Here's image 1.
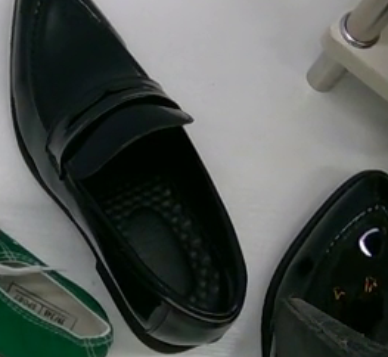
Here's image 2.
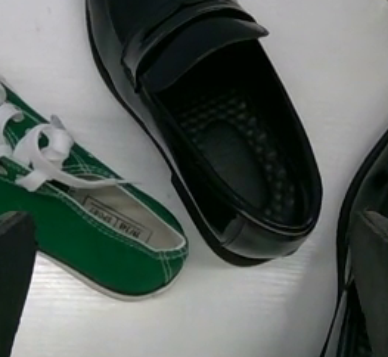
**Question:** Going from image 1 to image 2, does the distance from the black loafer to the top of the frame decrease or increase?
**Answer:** decrease

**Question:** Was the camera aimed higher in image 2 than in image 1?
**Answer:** no

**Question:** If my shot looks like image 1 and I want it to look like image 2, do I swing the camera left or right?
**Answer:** left

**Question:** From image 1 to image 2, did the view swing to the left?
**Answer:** yes

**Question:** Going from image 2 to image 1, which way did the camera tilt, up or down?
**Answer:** up

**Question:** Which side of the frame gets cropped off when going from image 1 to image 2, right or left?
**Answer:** right

